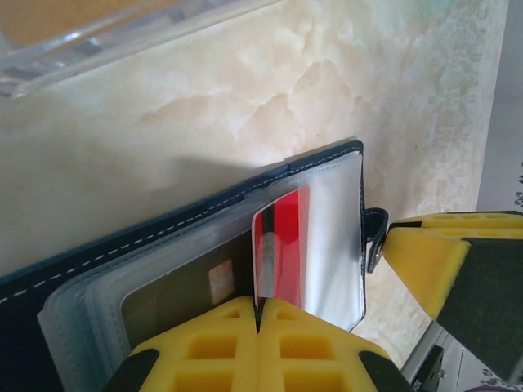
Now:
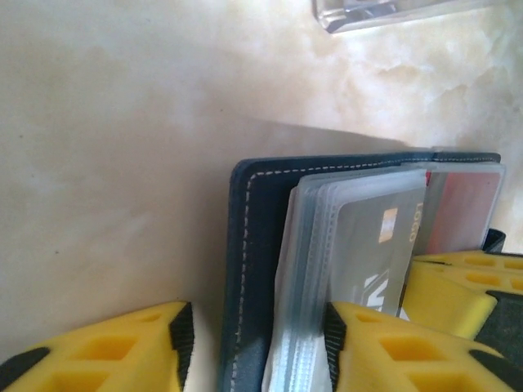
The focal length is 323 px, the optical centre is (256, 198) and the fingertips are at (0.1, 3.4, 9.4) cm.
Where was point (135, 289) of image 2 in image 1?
out of view
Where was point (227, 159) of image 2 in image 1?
out of view
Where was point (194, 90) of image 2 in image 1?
out of view
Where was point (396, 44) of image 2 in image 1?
[157, 76]
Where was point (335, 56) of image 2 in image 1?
[48, 122]
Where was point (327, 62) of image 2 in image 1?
[36, 133]
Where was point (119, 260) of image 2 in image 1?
out of view
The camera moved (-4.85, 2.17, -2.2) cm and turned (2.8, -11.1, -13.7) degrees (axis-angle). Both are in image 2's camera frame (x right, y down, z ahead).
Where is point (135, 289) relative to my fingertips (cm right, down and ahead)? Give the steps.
Same point in image 1: out of view, so can't triangulate
Depth ≈ 8.2 cm
Right of the camera = (x - centre x) · depth / focal length = (135 - 256) · 8.2 / 323 = -3.1 cm
Down from the camera = (y - centre y) · depth / focal length = (289 - 198) · 8.2 / 323 = 2.3 cm
Offset = (right, down, depth) - fingertips = (-3.1, 2.3, 8.2) - (0.1, 3.4, 9.4) = (-3.2, -1.1, -1.2) cm
Is that point where the fingertips would close? maybe
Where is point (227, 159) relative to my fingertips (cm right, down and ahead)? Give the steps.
Same point in image 1: out of view, so can't triangulate
Depth ≈ 8.6 cm
Right of the camera = (x - centre x) · depth / focal length = (227 - 256) · 8.6 / 323 = -0.8 cm
Down from the camera = (y - centre y) · depth / focal length = (159 - 198) · 8.6 / 323 = -1.0 cm
Offset = (right, down, depth) - fingertips = (-0.8, -1.0, 8.6) - (0.1, 3.4, 9.4) = (-0.9, -4.4, -0.8) cm
Is that point where the fingertips would close? no
